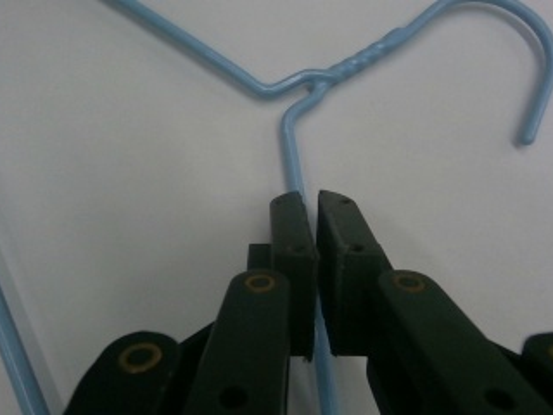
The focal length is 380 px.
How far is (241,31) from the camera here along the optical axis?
0.134 meters

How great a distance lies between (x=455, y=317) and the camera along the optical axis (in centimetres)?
5.8

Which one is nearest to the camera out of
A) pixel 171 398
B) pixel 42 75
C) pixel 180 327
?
pixel 171 398

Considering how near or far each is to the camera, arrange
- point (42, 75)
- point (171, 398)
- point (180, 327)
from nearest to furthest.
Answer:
point (171, 398), point (180, 327), point (42, 75)

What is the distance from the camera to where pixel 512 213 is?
0.391ft

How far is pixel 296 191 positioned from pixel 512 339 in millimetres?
75

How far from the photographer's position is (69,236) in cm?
11.2

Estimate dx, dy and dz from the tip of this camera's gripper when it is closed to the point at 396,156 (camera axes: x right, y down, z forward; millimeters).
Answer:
(31, -23, 11)

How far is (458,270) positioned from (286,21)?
4.08 inches

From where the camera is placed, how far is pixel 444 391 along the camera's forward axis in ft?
0.150

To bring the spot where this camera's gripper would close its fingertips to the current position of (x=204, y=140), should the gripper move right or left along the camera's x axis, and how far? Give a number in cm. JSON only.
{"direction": "left", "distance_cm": 3.1}

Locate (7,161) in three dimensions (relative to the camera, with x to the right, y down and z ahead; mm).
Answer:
(-85, -14, 117)

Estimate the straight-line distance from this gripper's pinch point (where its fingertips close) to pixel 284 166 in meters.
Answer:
0.022

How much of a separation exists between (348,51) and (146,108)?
73 millimetres

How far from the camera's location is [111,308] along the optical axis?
107 mm

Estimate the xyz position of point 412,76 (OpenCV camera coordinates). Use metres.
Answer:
(0.048, -0.046, 0.132)

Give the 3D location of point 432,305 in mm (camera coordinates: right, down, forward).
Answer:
(26, 16, 62)

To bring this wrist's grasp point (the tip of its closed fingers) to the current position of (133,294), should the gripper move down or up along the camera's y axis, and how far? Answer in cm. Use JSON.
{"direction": "down", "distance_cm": 1.9}

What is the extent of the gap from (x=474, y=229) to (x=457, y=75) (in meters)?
0.056

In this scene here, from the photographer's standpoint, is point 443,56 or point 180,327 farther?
point 443,56

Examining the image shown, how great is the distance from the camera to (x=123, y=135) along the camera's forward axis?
0.398ft

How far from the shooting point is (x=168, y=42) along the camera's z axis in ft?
0.433

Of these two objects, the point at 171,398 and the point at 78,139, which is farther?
the point at 78,139

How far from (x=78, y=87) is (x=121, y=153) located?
29 millimetres

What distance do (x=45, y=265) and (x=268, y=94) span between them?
0.087 metres

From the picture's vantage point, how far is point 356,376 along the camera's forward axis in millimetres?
96
